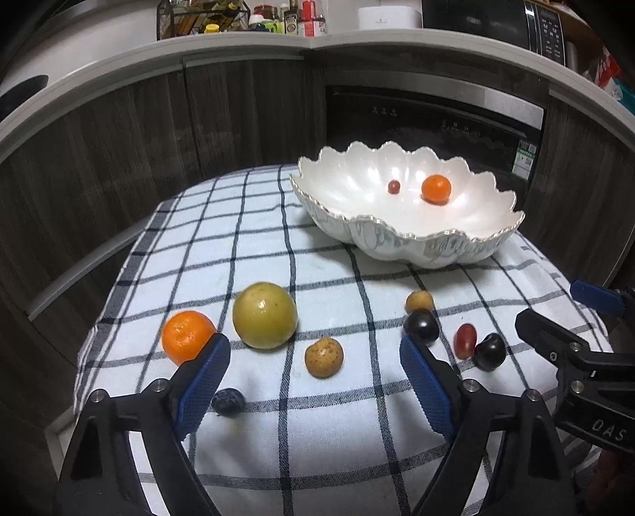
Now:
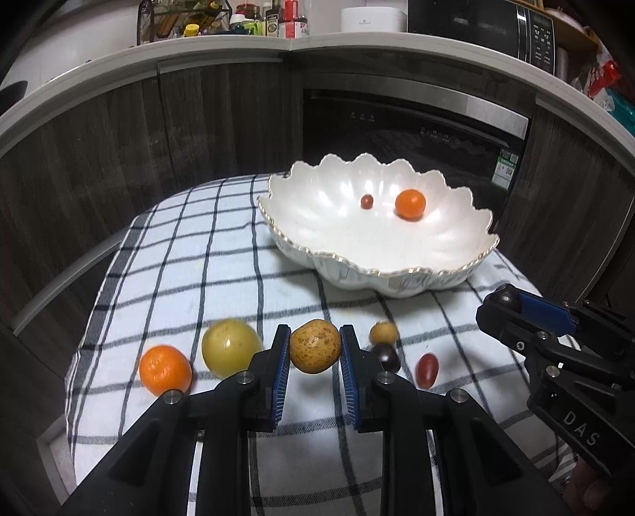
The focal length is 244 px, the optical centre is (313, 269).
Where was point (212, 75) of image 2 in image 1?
[236, 71]
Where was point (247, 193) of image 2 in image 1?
[274, 180]
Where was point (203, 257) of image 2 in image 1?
[232, 235]
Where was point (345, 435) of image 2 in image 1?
[385, 406]
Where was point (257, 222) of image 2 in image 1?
[286, 205]
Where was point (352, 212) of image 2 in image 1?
[379, 197]
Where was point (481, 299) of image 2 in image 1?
[510, 277]
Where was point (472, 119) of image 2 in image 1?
[490, 111]
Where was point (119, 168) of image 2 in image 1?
[145, 158]
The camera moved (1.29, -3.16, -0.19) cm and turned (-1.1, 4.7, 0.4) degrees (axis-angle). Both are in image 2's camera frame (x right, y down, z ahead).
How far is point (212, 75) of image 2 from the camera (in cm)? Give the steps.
Same point in image 1: (236, 71)
Lens distortion: too large to triangulate
Depth: about 39.4 cm
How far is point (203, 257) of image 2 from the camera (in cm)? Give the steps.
Same point in image 1: (232, 235)
Lens distortion: too large to triangulate
Depth: about 28.2 cm
